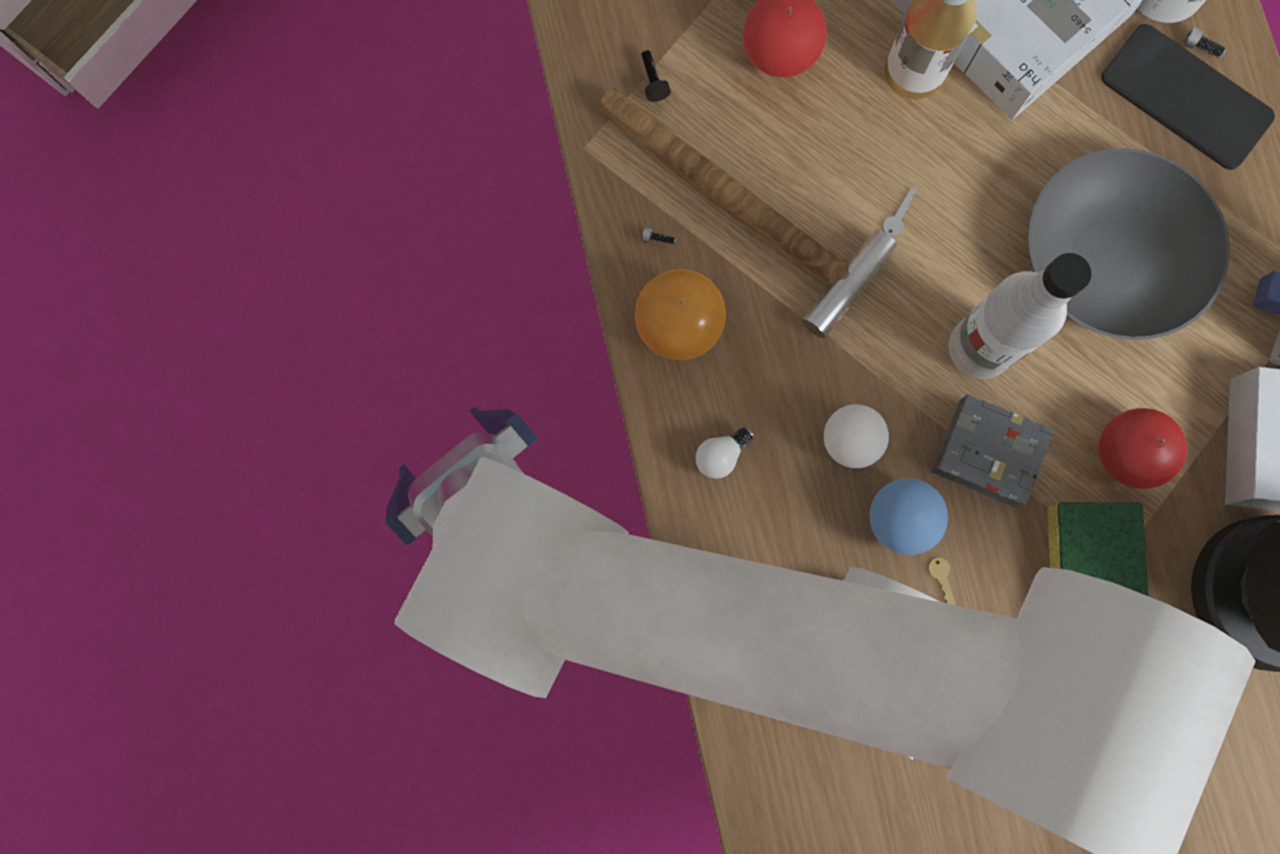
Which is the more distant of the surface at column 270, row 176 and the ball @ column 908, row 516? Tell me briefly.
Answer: The surface at column 270, row 176 lies farther out.
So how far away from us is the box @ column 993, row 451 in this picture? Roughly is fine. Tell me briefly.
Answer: Roughly 102 cm from the viewpoint.
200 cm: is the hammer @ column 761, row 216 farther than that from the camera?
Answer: No
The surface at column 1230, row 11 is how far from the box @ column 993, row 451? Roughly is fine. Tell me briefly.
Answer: My estimate is 51 cm.
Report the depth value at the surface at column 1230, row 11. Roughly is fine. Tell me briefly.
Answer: Looks like 112 cm.
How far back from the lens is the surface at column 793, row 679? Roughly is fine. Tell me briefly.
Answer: I'd estimate 56 cm.
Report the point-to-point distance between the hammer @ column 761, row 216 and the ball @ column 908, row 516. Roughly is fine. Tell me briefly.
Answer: It's about 31 cm.
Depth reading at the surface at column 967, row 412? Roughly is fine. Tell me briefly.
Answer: Around 103 cm.
